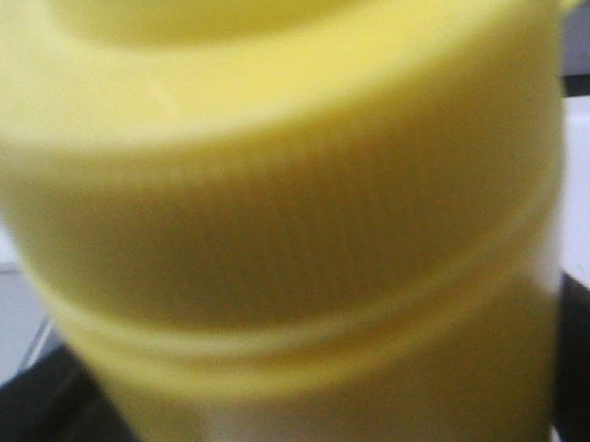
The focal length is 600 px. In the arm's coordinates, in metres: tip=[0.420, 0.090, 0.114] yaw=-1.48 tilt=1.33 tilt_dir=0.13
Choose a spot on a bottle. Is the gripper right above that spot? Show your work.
Bottle: pixel (281, 183)
Spot straight below the gripper: (368, 367)
Offset right in the picture ≈ -0.028 m
Offset up in the picture ≈ 0.085 m
Picture right, in the arm's axes = (cos(yaw), sin(yaw)) = (cos(-1.48), sin(-1.48)) = (0.091, -0.996)
Picture up, in the arm's axes = (-sin(yaw), cos(yaw)) = (0.996, 0.091)
Move = offset right × picture right + offset up × picture up = -0.028 × (0.091, -0.996) + 0.085 × (0.996, 0.091) = (0.082, 0.036) m
Target = tip + move = (0.420, 0.090) + (0.082, 0.036) = (0.502, 0.126) m
Distance to move = √(0.082² + 0.036²) = 0.090 m
Lined up (within 0.02 m)? 0.090 ≥ 0.02, so no
